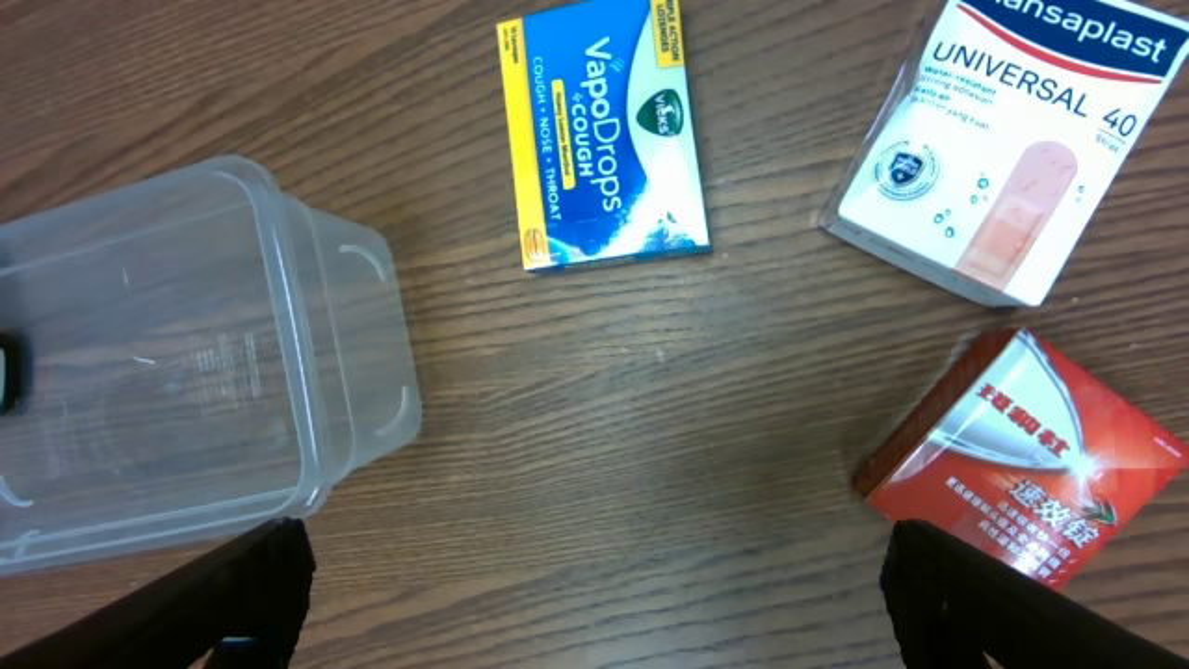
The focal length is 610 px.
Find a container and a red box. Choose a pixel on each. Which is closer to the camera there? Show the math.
Container: at (199, 298), depth: about 33.1 cm
Red box: at (1026, 461), depth: about 21.8 cm
Compare the depths: 21.8 < 33.1
Answer: red box
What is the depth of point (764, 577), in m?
0.268
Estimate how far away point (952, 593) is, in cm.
7.8
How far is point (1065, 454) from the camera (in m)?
0.215
